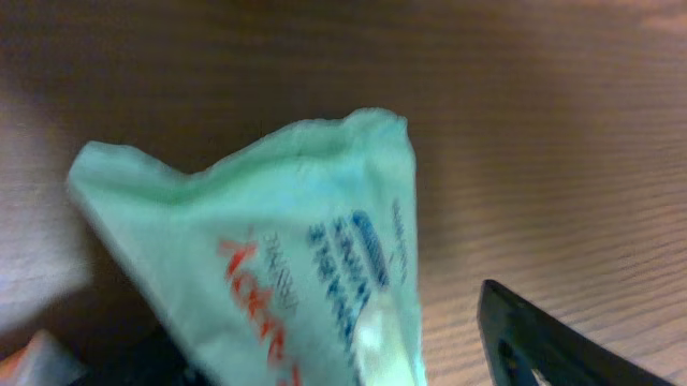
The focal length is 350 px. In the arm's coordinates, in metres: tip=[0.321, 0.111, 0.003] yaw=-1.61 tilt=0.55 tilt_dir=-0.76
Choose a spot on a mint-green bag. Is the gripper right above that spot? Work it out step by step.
Mint-green bag: at (263, 245)
Going straight down, the gripper lands at: (339, 318)
Offset right in the picture ≈ -0.024 m
Offset up in the picture ≈ 0.026 m
Picture right, in the arm's axes = (cos(yaw), sin(yaw)) = (cos(-1.61), sin(-1.61)) = (-0.039, -0.999)
Picture up, in the arm's axes = (-sin(yaw), cos(yaw)) = (0.999, -0.039)
Move = offset right · picture right + offset up · picture up = -0.024 · (-0.039, -0.999) + 0.026 · (0.999, -0.039) = (0.027, 0.023) m
Goal = tip + move = (0.321, 0.111) + (0.027, 0.023) = (0.348, 0.134) m
Length of the move = √(0.027² + 0.023²) = 0.035 m
Lined up (within 0.02 m)? 0.035 ≥ 0.02, so no
